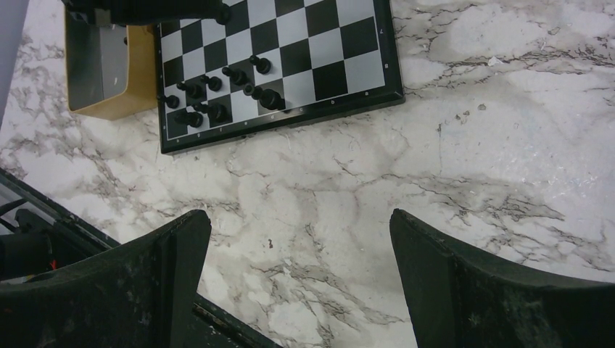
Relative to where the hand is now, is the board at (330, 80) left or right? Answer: right
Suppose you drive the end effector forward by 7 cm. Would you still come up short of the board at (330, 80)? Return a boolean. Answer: true
